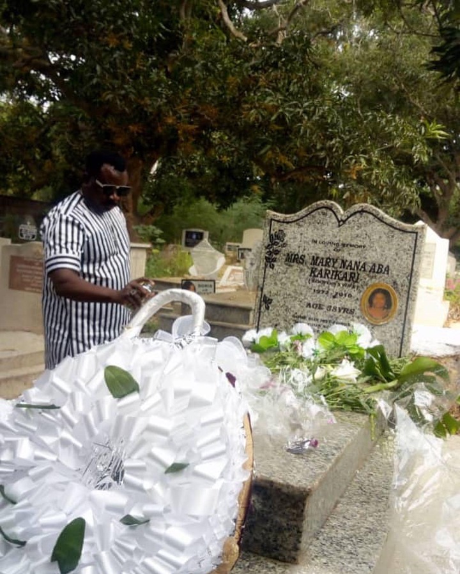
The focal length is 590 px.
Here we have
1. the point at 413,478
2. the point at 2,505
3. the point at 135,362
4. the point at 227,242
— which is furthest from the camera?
the point at 227,242

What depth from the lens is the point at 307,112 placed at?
6.29 m

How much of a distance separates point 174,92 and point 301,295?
297cm

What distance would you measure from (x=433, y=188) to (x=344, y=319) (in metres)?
17.5

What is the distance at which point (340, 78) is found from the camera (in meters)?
13.3

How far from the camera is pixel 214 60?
6320 mm

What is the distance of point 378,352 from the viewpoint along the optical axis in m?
3.04

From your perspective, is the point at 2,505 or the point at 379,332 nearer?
the point at 2,505

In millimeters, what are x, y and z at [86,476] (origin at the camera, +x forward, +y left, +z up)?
(1043, 256, -339)

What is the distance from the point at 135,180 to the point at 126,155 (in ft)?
4.88

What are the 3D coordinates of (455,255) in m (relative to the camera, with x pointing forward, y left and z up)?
(33.06, -12.72, 1.79)

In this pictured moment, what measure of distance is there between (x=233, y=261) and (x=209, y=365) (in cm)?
1366

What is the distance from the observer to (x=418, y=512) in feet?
6.31

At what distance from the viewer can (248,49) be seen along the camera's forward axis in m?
6.70

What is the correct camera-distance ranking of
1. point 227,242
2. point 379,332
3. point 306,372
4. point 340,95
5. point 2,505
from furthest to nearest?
point 227,242
point 340,95
point 379,332
point 306,372
point 2,505

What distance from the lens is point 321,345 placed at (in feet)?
10.5

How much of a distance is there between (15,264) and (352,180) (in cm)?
389

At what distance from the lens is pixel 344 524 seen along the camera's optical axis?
2031 millimetres

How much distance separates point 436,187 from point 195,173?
13399 millimetres

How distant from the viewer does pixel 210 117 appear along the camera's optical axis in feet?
20.8

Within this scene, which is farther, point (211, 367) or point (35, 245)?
point (35, 245)

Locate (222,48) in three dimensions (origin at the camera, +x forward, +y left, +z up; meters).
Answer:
(6.47, 0.08, 2.64)
